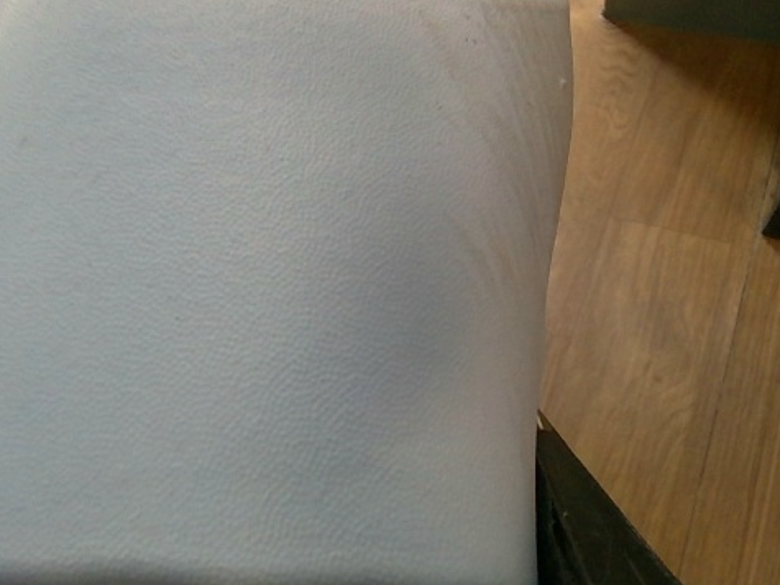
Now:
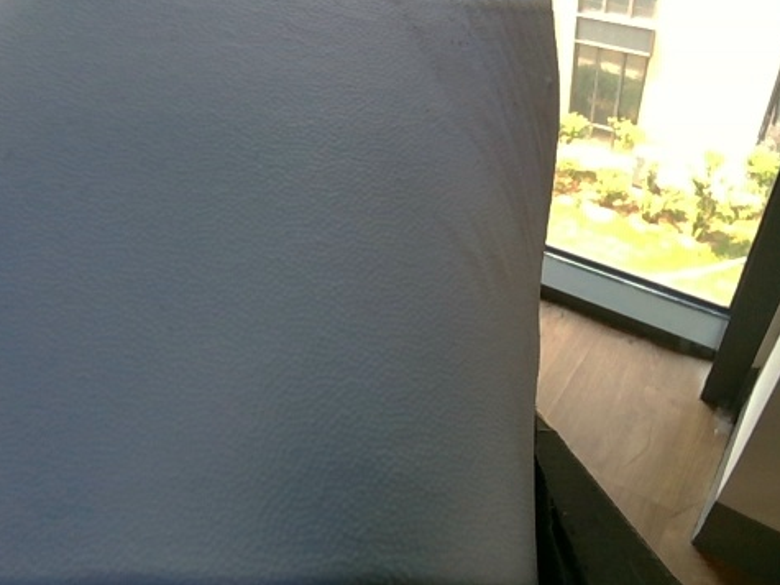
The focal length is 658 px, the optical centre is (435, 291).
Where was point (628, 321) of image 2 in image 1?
hidden
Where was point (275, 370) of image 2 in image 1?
moved
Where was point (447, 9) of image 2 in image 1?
moved
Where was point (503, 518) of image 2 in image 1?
on the gripper
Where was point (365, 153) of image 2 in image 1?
moved
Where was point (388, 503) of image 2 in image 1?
moved
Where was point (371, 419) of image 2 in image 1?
moved
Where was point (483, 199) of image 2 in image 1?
moved
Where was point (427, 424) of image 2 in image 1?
moved
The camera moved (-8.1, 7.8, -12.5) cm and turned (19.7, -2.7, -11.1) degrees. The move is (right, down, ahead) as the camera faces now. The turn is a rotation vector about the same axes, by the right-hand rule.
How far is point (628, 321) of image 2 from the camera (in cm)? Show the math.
Match in image 1: hidden, so can't triangulate
Depth by eye ≈ 108.6 cm
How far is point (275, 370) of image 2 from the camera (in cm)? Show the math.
Match in image 1: it moved, so can't triangulate
Depth by eye ≈ 6.1 cm
